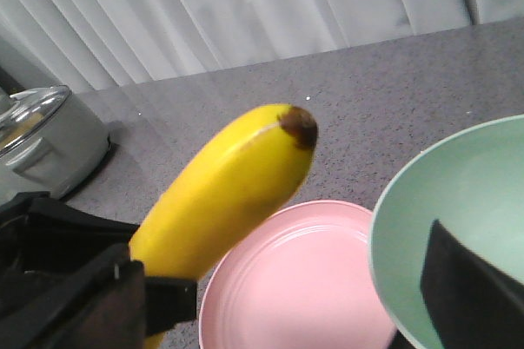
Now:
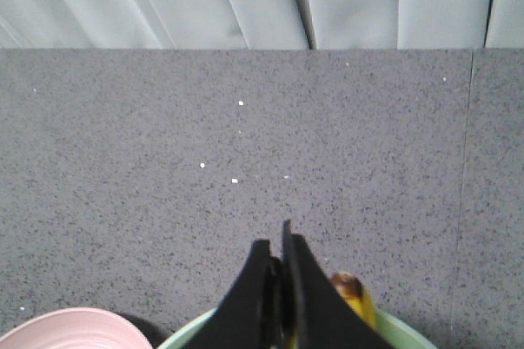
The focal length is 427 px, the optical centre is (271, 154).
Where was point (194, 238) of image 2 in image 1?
[392, 161]
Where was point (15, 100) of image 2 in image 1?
[225, 101]
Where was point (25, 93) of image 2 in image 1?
[232, 96]
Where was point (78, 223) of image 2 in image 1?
hidden
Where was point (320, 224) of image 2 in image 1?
hidden
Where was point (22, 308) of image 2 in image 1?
hidden
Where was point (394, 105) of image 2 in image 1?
out of view
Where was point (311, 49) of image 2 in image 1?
[475, 25]
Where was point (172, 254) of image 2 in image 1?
[375, 173]
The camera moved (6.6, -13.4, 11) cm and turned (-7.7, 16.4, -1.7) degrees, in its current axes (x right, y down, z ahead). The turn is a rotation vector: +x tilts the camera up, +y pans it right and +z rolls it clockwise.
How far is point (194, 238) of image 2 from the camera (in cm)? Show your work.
Match in image 1: (392, 161)
Lens distortion: small
Corrected for the turn = (392, 161) rotated by (7.7, -16.4, 1.7) degrees = (267, 106)
Disparity in y = 106 - 238 = -132 px
Pixels from centre = 106 - 154 = -48 px
Depth = (focal length * move down - pixels from centre * move ahead) / disparity = (427 * (-13.4) - (-48) * 11) / (-132) = (-5721.8 - (-528)) / (-132) = -5193.8 / (-132) = 39.3 cm
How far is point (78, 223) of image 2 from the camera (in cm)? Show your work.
Match in image 1: hidden, so can't triangulate
Depth by eye ≈ 44.2 cm
